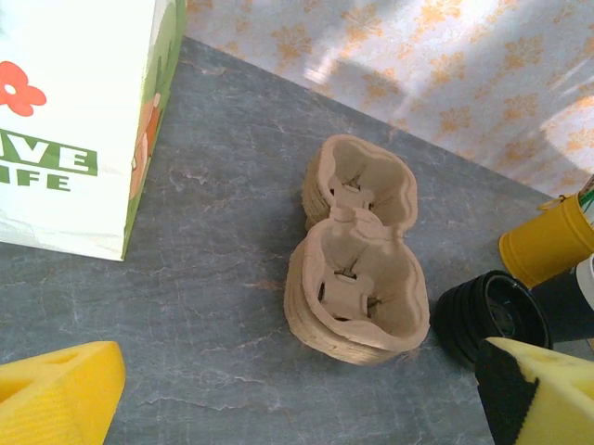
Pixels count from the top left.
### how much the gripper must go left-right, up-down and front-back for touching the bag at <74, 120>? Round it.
left: 10 centimetres, up: 4 centimetres, forward: 10 centimetres

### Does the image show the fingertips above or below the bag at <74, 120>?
below

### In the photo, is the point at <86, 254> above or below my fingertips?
above

